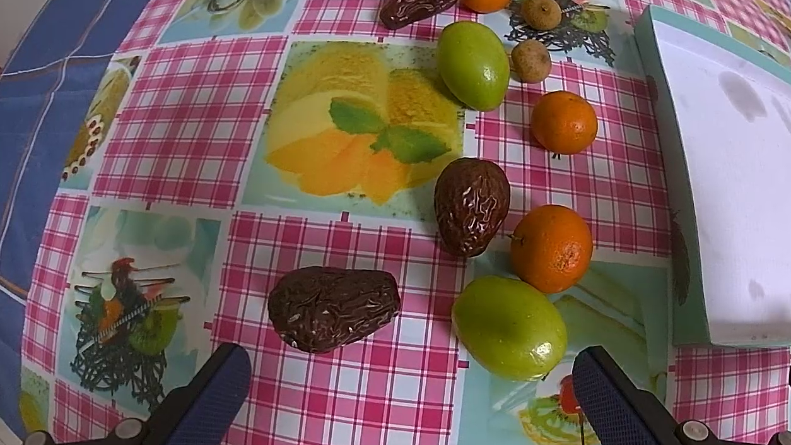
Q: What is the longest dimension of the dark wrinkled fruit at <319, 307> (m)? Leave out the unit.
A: 0.055
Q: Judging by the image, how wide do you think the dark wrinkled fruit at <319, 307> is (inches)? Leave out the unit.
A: 1.3
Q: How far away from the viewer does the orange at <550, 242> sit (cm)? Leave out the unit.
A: 15.3
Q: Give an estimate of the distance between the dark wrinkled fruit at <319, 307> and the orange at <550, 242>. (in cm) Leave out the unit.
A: 9.8
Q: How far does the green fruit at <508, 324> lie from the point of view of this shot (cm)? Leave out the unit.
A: 14.1
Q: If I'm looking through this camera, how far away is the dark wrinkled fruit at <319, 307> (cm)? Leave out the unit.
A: 14.9
